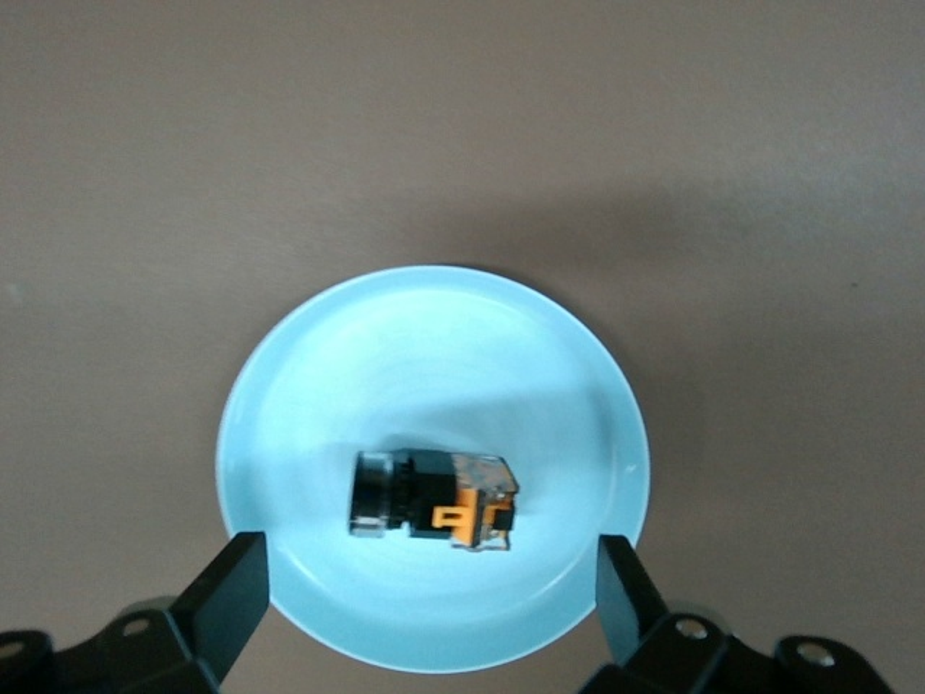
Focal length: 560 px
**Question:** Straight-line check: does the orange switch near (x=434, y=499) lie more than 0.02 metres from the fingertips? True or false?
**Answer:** True

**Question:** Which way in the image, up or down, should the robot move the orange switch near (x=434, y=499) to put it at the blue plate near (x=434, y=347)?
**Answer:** Up

